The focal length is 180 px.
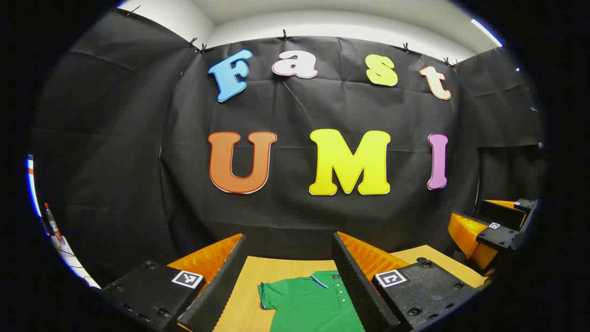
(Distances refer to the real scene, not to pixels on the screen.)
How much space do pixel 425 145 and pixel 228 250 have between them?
0.81 metres

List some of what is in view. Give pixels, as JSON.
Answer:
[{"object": "table", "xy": [251, 304]}, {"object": "green shirt", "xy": [311, 309]}]

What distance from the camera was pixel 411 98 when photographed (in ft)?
2.12

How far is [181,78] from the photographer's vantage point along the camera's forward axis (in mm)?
687

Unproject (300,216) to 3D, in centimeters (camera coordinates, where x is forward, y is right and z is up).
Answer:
(65.7, 2.3, -22.6)

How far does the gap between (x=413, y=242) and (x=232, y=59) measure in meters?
1.40

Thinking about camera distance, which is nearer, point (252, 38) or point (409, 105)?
point (409, 105)

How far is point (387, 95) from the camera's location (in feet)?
2.24

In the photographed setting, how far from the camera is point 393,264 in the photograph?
0.08 m

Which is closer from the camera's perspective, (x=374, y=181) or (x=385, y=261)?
(x=385, y=261)

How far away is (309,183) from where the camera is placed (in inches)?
26.45

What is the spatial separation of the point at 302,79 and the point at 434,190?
83.2 centimetres

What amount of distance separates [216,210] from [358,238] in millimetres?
611

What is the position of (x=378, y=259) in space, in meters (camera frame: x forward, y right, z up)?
(0.089, 0.055, -0.070)

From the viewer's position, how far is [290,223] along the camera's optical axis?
0.66 metres

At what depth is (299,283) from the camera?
1.491ft

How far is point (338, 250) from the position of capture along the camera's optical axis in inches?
4.82

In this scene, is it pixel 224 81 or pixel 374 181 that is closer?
pixel 374 181
